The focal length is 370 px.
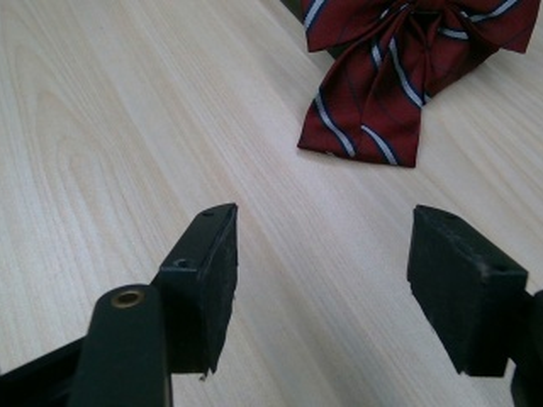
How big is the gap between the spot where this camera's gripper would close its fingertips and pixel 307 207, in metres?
0.072

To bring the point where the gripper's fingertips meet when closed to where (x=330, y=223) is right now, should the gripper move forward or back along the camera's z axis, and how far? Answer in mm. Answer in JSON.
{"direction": "forward", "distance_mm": 68}

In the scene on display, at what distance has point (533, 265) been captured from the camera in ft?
0.559

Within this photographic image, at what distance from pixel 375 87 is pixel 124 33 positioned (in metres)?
0.162

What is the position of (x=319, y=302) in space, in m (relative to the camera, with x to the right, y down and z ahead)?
(0.022, 0.044, 0.164)

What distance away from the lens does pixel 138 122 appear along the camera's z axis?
8.17 inches

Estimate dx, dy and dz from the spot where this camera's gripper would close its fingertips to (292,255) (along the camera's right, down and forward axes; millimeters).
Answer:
(-4, 18, 62)

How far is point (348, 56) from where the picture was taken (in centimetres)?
19.2

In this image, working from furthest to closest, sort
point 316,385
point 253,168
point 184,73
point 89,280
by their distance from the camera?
point 184,73, point 253,168, point 89,280, point 316,385

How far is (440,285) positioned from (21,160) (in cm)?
21.0

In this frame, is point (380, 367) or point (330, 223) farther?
point (330, 223)

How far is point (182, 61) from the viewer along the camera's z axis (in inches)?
8.90

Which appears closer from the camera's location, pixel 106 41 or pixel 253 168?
pixel 253 168

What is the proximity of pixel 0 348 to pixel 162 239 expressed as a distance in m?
0.078

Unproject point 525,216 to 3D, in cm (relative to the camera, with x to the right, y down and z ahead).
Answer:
(12.9, 0.7, 18.1)

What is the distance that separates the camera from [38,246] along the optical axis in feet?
0.585

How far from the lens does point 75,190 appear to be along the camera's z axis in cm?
19.0

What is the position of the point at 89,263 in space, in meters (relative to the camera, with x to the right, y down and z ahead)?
(-0.084, 0.028, 0.174)

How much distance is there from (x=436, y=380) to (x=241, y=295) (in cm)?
9.0

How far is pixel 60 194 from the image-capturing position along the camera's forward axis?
19.0 centimetres

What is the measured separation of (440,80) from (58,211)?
21.1 centimetres

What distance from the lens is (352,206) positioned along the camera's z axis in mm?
184

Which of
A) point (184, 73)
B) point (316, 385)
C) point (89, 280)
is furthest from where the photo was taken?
point (184, 73)

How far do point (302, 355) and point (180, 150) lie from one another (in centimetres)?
12.0

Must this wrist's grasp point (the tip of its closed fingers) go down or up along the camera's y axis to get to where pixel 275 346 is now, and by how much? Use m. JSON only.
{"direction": "down", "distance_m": 0.055}

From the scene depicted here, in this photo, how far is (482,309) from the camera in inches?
2.69
